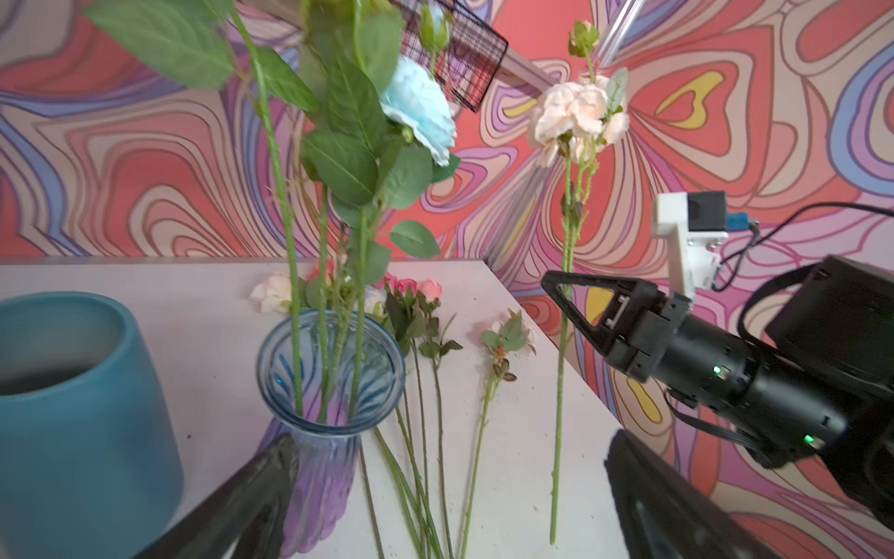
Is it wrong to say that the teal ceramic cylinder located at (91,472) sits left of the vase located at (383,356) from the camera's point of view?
No
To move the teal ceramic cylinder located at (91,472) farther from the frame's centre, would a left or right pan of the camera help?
Right
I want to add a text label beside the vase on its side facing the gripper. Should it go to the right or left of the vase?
Right
